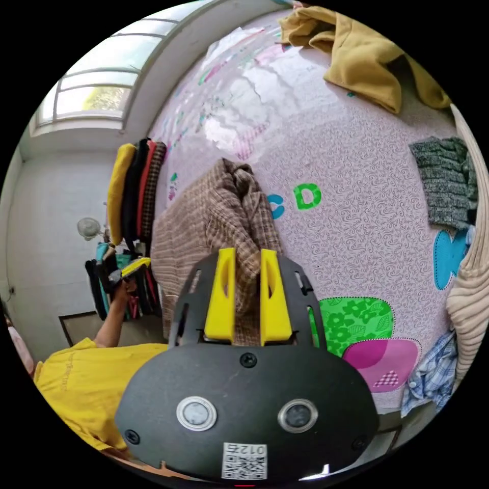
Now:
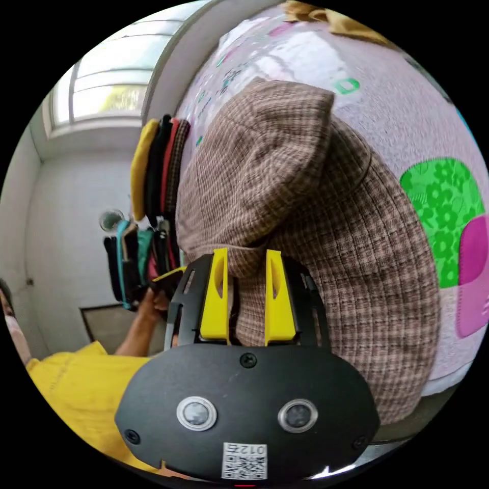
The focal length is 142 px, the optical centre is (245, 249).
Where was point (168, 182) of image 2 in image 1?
[144, 208]
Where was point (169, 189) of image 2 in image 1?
[145, 216]
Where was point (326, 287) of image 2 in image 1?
hidden
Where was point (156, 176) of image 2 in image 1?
[132, 203]
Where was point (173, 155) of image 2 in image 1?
[150, 180]
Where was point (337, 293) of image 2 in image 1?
hidden
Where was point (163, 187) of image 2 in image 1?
[140, 213]
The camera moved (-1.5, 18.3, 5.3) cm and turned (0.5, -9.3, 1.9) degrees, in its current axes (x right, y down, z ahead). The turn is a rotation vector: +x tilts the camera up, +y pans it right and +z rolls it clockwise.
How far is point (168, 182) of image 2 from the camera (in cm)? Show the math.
Same point in image 1: (144, 208)
Lens distortion: too large to triangulate
Depth ~ 72.2 cm
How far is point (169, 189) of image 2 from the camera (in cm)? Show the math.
Same point in image 1: (145, 216)
Lens distortion: too large to triangulate
Depth ~ 73.8 cm
